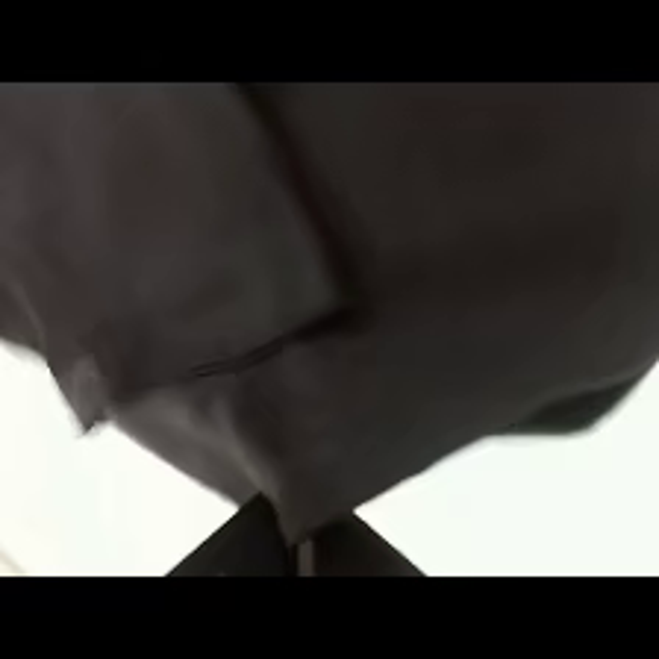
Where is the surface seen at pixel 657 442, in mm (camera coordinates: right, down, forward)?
(99, 20, 181)

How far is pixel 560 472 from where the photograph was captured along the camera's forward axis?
20.4cm

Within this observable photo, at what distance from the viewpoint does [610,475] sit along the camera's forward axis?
7.63 inches

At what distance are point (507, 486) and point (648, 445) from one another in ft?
0.159

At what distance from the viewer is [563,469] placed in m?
0.203

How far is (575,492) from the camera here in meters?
0.204

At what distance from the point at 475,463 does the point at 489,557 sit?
0.038 m

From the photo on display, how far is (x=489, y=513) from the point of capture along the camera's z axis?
22.9 centimetres

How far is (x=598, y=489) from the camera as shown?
0.198m

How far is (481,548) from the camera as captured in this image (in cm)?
23.8

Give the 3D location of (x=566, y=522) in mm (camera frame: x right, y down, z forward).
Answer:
(87, 49, 210)

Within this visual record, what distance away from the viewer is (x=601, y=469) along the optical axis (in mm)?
194

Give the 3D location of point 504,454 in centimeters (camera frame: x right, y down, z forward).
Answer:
(7.0, 2.8, 21.6)

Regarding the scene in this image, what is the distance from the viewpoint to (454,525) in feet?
0.793
